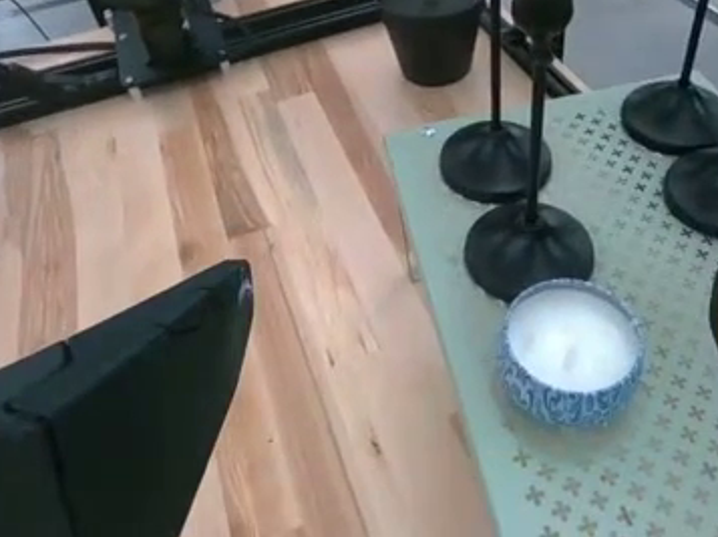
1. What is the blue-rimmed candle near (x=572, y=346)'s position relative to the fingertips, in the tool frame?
right: 5.3 cm, then down: 11.0 cm, then forward: 14.1 cm
